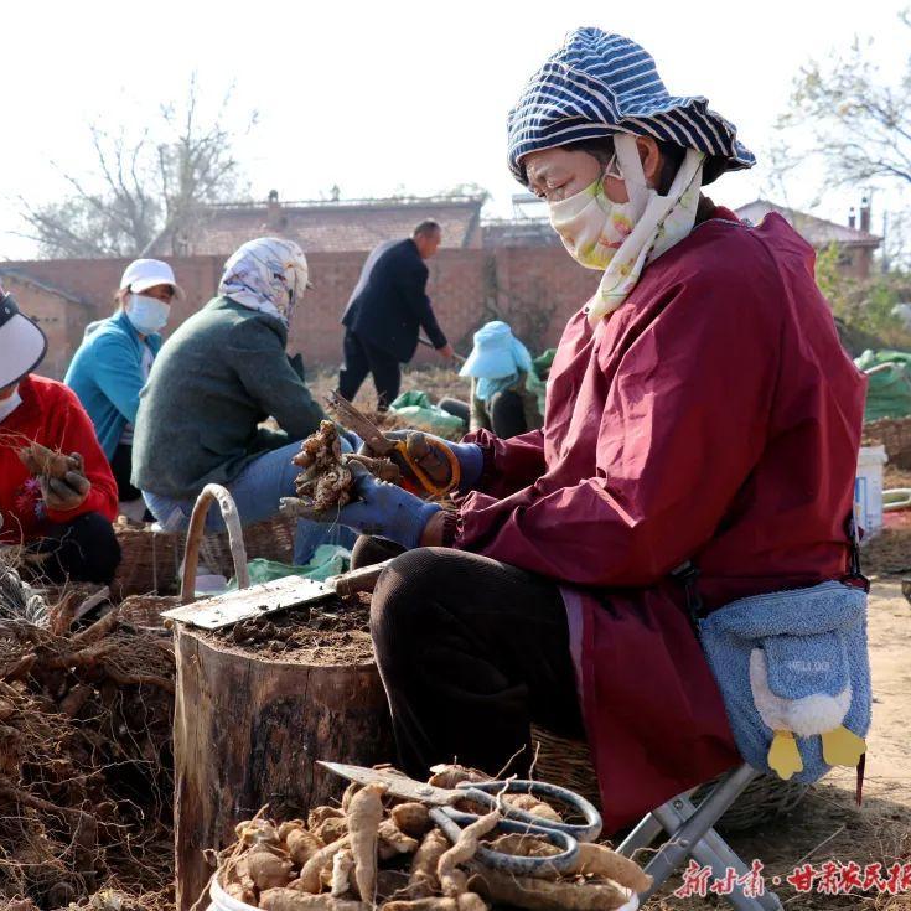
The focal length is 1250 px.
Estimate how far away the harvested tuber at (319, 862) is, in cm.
157.5
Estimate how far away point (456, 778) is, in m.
1.799
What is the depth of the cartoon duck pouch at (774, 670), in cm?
216.2
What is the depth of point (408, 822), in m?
1.620
